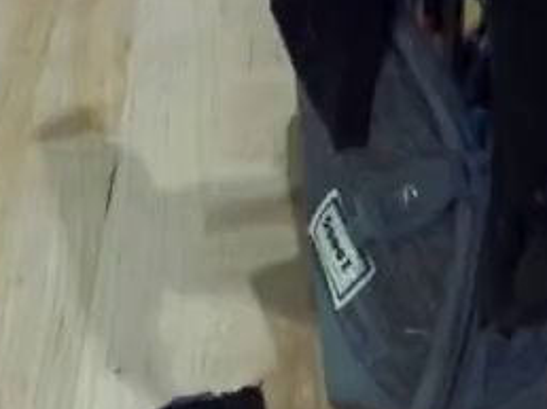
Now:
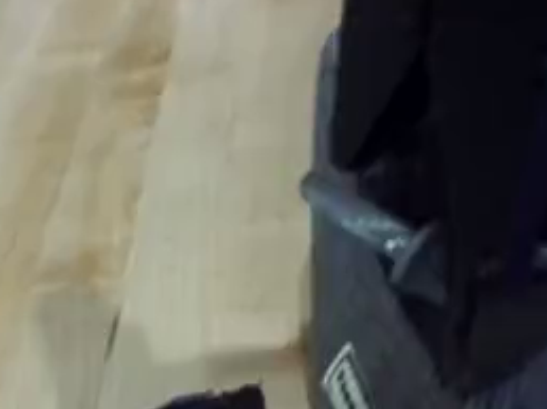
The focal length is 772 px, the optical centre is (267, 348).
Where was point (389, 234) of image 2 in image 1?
moved
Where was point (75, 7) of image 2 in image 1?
out of view
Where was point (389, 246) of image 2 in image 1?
moved
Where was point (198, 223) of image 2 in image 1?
[192, 72]
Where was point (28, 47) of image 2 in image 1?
out of view
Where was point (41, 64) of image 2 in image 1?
out of view
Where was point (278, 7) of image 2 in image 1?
out of view
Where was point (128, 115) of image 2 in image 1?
out of view
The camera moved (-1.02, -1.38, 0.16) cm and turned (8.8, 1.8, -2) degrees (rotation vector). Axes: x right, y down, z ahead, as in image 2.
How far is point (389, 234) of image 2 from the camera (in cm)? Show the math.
Match in image 1: it moved, so can't triangulate
Depth ≈ 17.8 cm
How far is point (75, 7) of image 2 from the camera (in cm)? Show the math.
Match in image 1: out of view, so can't triangulate
Depth ≈ 53.9 cm
